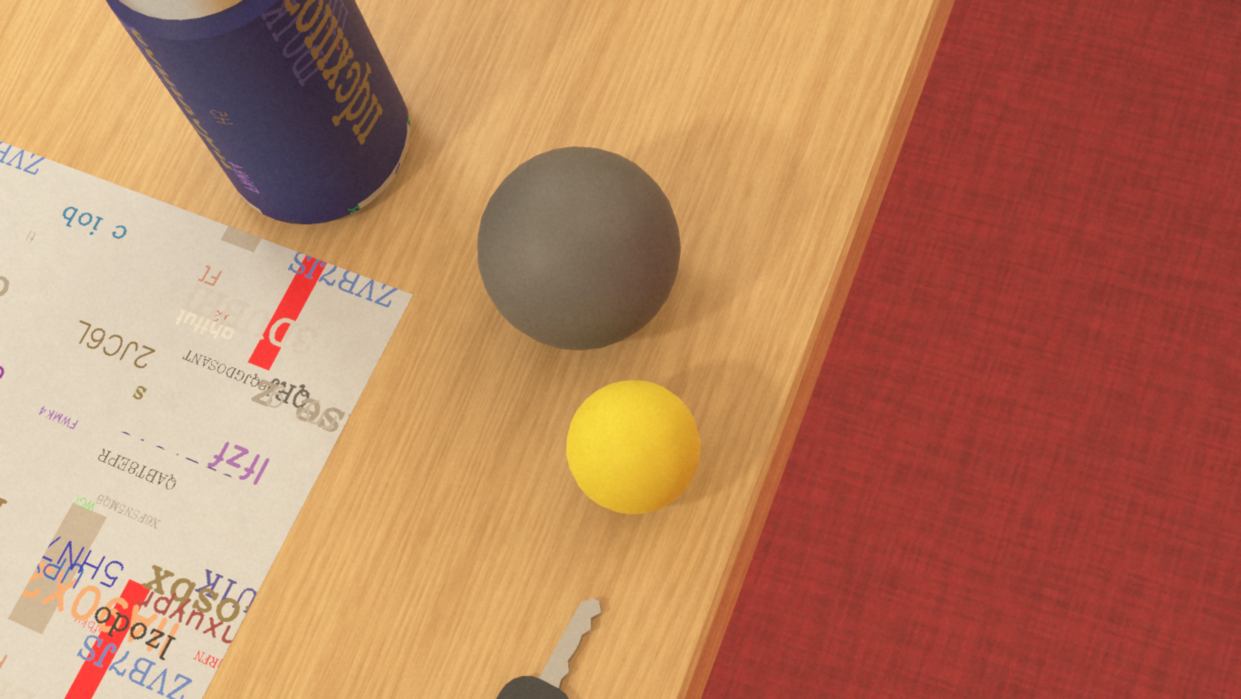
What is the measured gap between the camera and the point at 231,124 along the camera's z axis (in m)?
0.649

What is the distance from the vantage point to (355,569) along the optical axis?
2.183 ft

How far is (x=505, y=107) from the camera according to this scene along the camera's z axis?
72.7 cm

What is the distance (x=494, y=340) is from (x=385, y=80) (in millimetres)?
96

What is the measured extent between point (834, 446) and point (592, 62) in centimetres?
94.3

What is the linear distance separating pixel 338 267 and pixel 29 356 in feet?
0.376

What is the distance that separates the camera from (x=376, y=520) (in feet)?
2.202

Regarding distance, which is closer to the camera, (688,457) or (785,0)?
(688,457)

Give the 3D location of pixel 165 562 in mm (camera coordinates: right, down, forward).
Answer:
(-153, 71, 676)

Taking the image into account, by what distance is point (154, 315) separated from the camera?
2.344 feet

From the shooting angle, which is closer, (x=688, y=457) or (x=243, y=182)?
(x=688, y=457)

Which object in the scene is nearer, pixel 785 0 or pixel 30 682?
pixel 30 682

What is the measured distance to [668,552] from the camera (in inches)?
25.65

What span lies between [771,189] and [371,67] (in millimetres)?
143

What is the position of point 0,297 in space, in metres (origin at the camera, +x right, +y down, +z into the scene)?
(-0.223, -0.019, 0.727)

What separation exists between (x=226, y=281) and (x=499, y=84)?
12.1 centimetres

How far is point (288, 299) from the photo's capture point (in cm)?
70.9

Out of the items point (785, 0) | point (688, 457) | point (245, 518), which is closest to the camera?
point (688, 457)

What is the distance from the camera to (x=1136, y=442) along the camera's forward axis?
62.95 inches

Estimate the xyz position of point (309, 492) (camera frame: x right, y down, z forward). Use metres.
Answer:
(-0.105, 0.048, 0.679)

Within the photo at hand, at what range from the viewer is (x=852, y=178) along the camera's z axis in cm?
69.5

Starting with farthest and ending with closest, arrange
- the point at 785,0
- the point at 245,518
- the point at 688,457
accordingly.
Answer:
the point at 785,0
the point at 245,518
the point at 688,457

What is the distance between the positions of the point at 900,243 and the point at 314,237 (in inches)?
40.94
